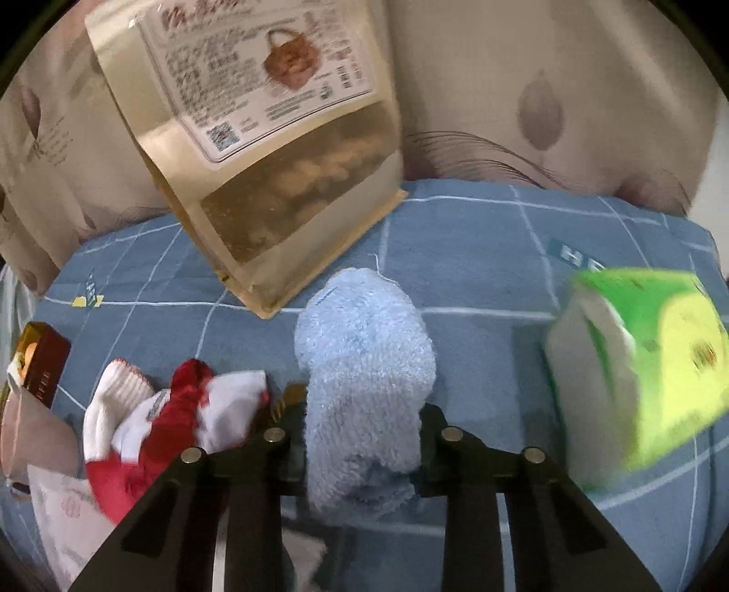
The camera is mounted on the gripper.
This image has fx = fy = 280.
1. what depth is the brown snack pouch at [255, 137] at
I need it in m. Round it.
0.12 meters
2. Determine the physical width of the fluffy blue sock at [365, 364]. I need it in m. Round it.
0.04 meters
3. How far from the camera would you say the fluffy blue sock at [365, 364] is? I need it in m. Round it.
0.09 meters
4. distance from camera to the blue checked cloth at [479, 255]? I need it in m. Round it.
0.19 meters
5. Between the brown snack pouch at [255, 137] and the blue checked cloth at [479, 255], what's the distance? I need it in m. Round it.
0.17 meters
